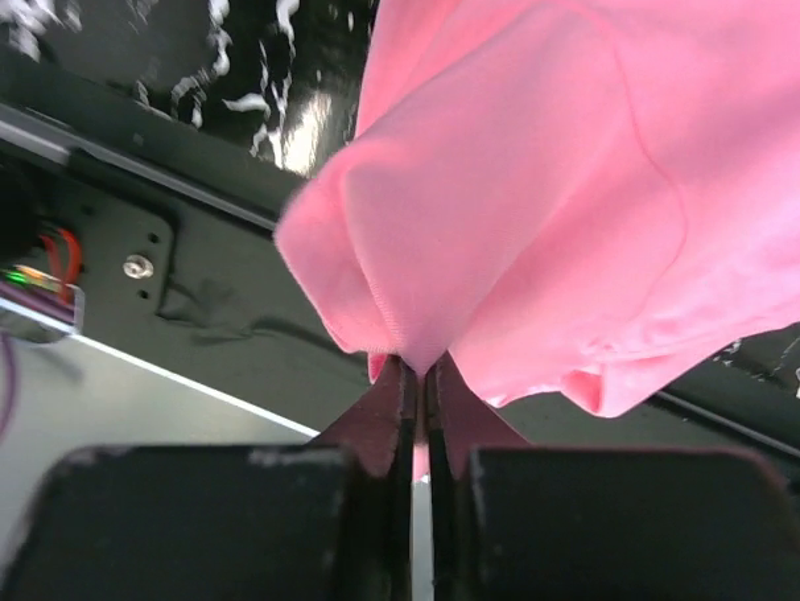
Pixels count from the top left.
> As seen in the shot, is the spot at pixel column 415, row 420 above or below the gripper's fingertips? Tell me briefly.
In the shot, the spot at pixel column 415, row 420 is below the gripper's fingertips.
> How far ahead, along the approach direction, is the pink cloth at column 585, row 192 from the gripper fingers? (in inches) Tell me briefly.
3.6 inches.
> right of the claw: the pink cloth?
yes
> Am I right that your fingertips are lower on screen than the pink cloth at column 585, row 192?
Yes.
